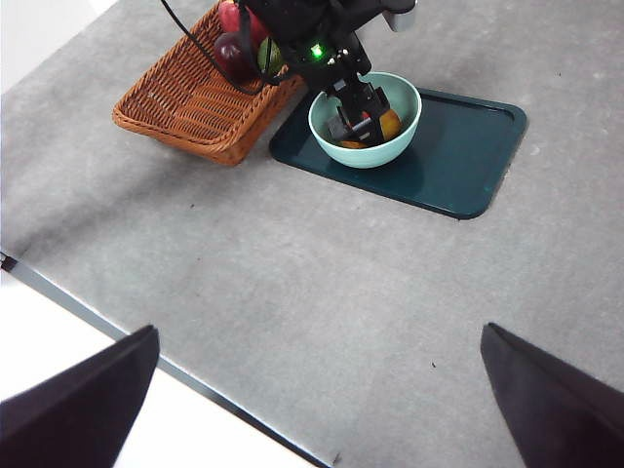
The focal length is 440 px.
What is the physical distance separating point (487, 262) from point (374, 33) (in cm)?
39.2

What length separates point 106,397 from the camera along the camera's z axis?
98mm

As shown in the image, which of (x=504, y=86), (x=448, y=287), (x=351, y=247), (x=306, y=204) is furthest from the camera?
(x=504, y=86)

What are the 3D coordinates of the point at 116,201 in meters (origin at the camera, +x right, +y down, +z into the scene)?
(-0.250, -0.039, 0.544)

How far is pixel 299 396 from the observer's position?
0.37m

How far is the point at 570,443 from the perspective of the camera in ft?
0.28

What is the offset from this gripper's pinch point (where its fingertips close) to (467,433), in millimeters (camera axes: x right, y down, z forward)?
(110, 122, 211)

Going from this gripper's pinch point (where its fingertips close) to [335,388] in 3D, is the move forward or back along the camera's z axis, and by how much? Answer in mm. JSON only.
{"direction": "forward", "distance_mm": 248}

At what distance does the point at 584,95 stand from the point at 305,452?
473mm

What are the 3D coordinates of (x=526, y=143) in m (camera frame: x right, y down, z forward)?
(0.222, -0.096, 0.474)

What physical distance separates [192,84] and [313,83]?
0.27 meters

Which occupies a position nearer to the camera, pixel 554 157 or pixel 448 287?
pixel 448 287

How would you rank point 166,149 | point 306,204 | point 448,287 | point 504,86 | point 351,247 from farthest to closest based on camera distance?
point 166,149 → point 504,86 → point 306,204 → point 351,247 → point 448,287

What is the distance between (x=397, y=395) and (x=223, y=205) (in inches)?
11.10

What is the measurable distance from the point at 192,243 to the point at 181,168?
121mm

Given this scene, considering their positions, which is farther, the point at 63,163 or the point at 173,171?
the point at 63,163

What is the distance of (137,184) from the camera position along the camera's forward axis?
1.817 feet

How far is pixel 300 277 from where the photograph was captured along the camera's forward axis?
1.428ft

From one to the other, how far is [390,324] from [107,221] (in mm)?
357

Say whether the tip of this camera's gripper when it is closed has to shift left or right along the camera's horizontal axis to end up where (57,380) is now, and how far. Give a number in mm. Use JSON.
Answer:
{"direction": "left", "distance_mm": 55}

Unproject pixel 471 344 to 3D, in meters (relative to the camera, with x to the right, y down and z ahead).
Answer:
(0.127, 0.094, 0.369)

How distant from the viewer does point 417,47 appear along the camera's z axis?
0.60 m

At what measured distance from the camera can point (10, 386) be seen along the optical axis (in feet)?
1.41

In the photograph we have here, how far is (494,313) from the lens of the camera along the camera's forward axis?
380 millimetres

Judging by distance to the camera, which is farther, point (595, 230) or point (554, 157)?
point (554, 157)

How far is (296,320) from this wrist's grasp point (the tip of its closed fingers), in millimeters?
293

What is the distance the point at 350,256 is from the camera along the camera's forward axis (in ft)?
1.44
